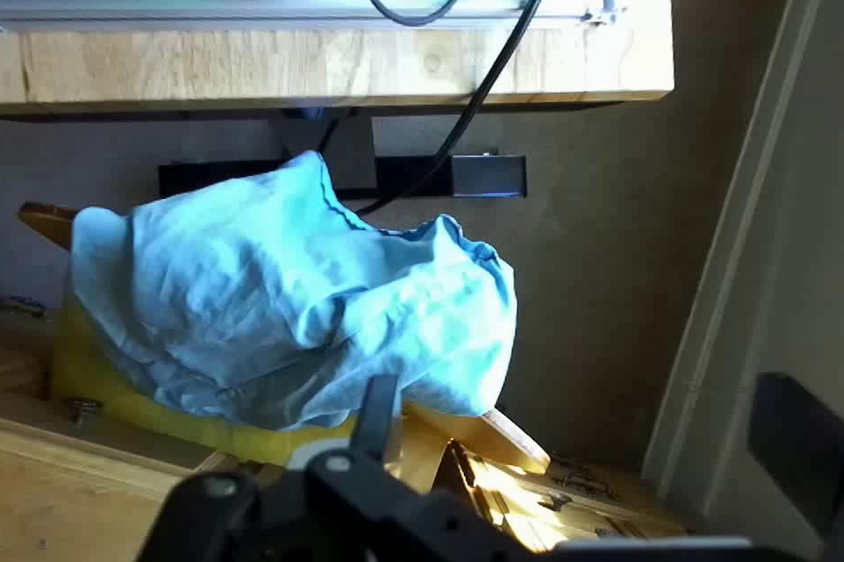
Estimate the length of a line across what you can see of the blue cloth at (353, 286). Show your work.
Real size ~ 34.7 cm
Opposite edges: (83, 307), (512, 274)
Apparent size = sqrt((512 - 83)**2 + (307 - 274)**2) = 430 px
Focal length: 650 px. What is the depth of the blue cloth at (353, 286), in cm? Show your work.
Distance = focal length * real size / apparent size = 650 * 34.7 / 430 = 52.5 cm
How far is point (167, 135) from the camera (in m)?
1.078
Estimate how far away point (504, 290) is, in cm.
55.2
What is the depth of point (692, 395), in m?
1.156
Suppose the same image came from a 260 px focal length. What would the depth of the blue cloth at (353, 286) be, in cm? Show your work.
Distance = focal length * real size / apparent size = 260 * 34.7 / 430 = 21.0 cm
